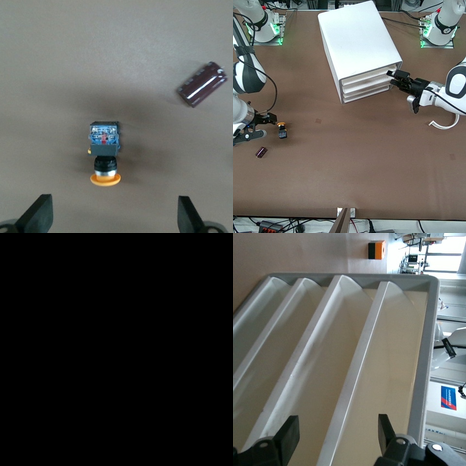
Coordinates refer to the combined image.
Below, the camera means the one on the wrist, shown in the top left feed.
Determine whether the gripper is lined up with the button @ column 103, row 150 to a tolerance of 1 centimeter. Nope
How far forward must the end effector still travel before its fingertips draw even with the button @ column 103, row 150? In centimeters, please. 10.3 centimeters
